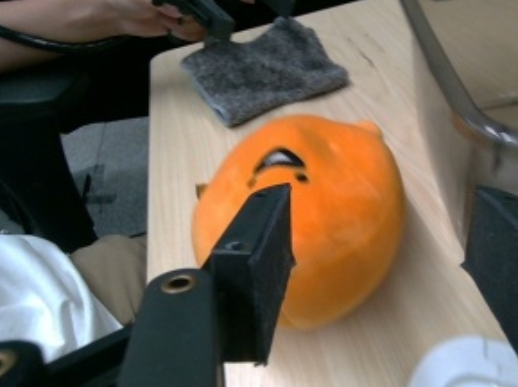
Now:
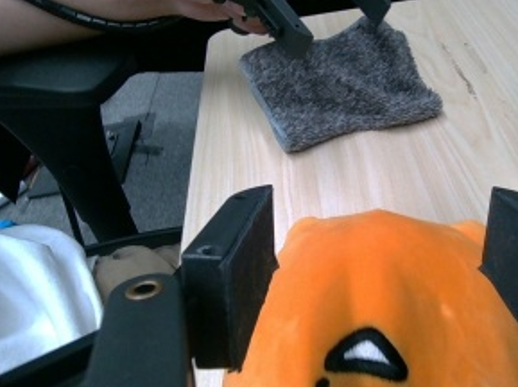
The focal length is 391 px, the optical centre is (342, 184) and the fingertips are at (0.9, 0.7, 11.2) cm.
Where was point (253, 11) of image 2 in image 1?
[186, 9]
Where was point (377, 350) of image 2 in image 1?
[284, 156]
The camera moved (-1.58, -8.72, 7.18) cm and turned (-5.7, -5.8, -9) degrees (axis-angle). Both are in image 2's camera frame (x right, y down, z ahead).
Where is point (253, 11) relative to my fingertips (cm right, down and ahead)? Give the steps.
In image 1: (186, 9)
Lens distortion: small
With the camera's turn undone = (186, 9) rotated by (5.7, 5.8, 9) degrees = (256, -54)
Parallax in y = -54 - 11 = -65 px
Pixels from centre = -54 - 184 = -238 px
Depth = (focal length * move down - pixels from centre * move ahead) / parallax = (391 * (-8.72) - (-238) * 7.18) / (-65) = (-3409.52 - (-1708.84)) / (-65) = -1700.68 / (-65) = 26.2 cm
Right of the camera = (x - centre x) * depth / focal length = (253 - 342) * 26.2 / 391 = -6.0 cm
Down from the camera = (y - centre y) * depth / focal length = (11 - 184) * 26.2 / 391 = -11.6 cm
Offset = (right, down, depth) - fingertips = (-6.0, -11.6, 26.2) - (0.9, 0.7, 11.2) = (-6.9, -12.3, 15.0) cm
Between the fingers? no
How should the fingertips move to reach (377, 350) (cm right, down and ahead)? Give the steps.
In image 1: (284, 156)
Lens distortion: small
With the camera's turn undone = (284, 156) rotated by (5.7, 5.8, 9) degrees = (332, 111)
Parallax in y = 111 - 350 = -239 px
Pixels from centre = 111 - 184 = -73 px
Depth = (focal length * move down - pixels from centre * move ahead) / parallax = (391 * (-8.72) - (-73) * 7.18) / (-239) = (-3409.52 - (-524.14)) / (-239) = -2885.38 / (-239) = 12.1 cm
Right of the camera = (x - centre x) * depth / focal length = (377 - 342) * 12.1 / 391 = 1.1 cm
Down from the camera = (y - centre y) * depth / focal length = (350 - 184) * 12.1 / 391 = 5.1 cm
Offset = (right, down, depth) - fingertips = (1.1, 5.1, 12.1) - (0.9, 0.7, 11.2) = (0.2, 4.4, 0.9) cm
Between the fingers? no
